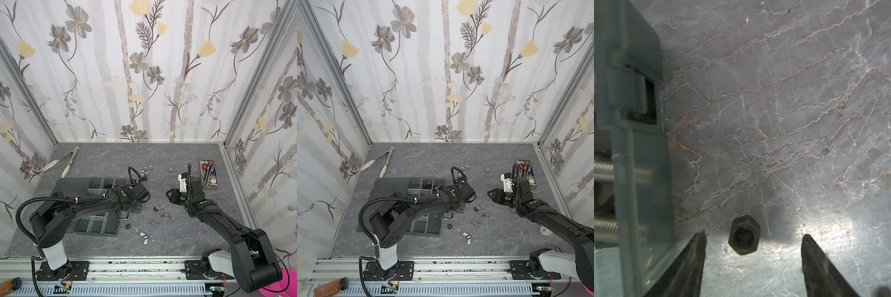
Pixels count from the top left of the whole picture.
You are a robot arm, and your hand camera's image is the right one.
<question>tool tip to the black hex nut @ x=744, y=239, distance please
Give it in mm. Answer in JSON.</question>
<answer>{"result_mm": 28}</answer>
